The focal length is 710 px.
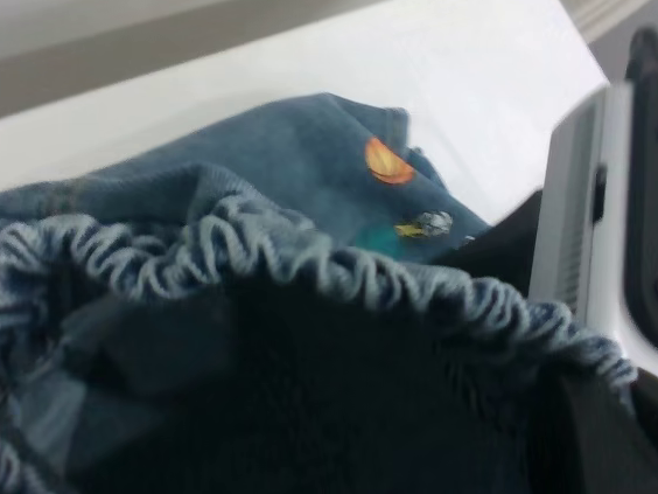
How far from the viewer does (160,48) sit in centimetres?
46.2

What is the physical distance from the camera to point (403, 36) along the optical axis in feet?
1.69

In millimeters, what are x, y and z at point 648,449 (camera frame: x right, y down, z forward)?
(42, 27, 95)

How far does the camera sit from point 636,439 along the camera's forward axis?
10.0 centimetres

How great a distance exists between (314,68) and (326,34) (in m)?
0.03

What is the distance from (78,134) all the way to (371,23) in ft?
0.82

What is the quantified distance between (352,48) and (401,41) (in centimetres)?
5.4

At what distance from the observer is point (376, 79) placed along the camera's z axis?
1.573ft

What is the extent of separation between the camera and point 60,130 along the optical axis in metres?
0.31

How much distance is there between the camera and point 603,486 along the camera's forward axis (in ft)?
0.28

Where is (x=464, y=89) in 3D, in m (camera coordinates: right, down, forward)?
(0.102, -0.119, 0.542)

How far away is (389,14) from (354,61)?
0.07 meters

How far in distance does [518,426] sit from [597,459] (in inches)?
1.58

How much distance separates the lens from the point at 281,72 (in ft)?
1.41

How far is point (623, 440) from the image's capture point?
9.8 centimetres

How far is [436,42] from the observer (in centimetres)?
54.0

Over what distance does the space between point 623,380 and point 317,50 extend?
1.236ft

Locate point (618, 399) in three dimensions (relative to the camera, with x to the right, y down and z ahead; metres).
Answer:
(0.044, 0.023, 0.109)
